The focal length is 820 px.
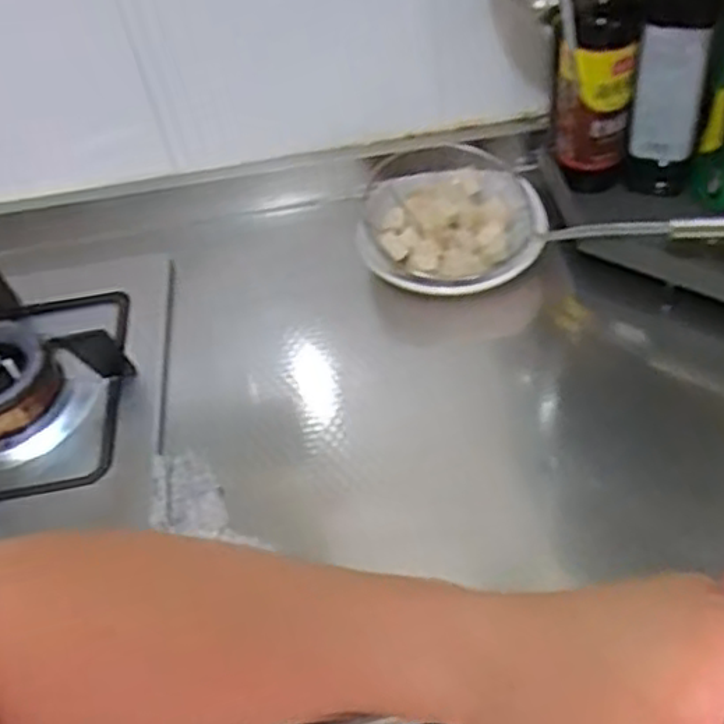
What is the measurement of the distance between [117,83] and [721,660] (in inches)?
40.22

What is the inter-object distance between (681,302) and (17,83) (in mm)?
773

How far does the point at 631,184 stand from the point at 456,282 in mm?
242

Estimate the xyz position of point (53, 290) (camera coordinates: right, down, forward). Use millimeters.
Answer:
(-323, -72, 899)

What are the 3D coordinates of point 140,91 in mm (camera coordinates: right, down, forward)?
(-277, -339, 1088)

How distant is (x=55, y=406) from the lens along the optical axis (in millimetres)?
770

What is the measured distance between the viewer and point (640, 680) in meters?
0.208

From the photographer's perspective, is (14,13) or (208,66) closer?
(14,13)

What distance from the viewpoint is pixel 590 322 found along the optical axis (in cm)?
96.4

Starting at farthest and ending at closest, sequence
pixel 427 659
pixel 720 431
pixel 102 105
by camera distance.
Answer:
pixel 102 105 → pixel 720 431 → pixel 427 659

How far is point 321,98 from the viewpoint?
1.295 meters

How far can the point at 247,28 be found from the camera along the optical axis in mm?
1104

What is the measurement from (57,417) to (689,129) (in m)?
0.676

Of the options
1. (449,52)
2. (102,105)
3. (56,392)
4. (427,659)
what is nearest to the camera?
(427,659)

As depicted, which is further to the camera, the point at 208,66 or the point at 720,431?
the point at 208,66

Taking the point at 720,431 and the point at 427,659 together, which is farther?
the point at 720,431

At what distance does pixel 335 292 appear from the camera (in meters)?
0.867

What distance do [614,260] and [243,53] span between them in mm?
603

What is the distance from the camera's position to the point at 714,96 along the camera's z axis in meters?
0.773

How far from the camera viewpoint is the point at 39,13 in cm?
92.5

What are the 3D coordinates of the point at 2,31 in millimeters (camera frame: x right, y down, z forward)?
(-376, -345, 923)

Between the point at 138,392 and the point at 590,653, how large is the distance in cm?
66.7

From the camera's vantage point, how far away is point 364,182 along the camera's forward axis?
966 millimetres
